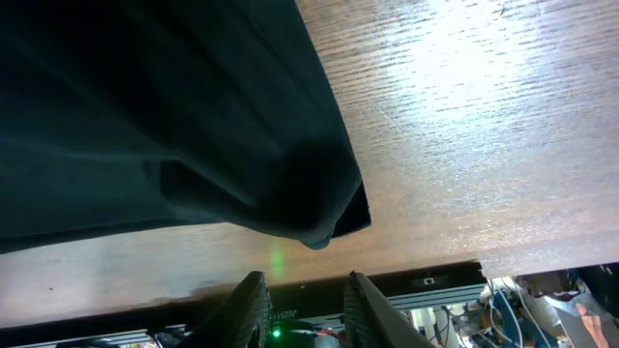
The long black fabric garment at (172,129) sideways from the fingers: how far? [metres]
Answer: Something like 0.055 metres left.
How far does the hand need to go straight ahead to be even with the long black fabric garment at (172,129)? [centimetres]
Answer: Something like 5.2 centimetres.
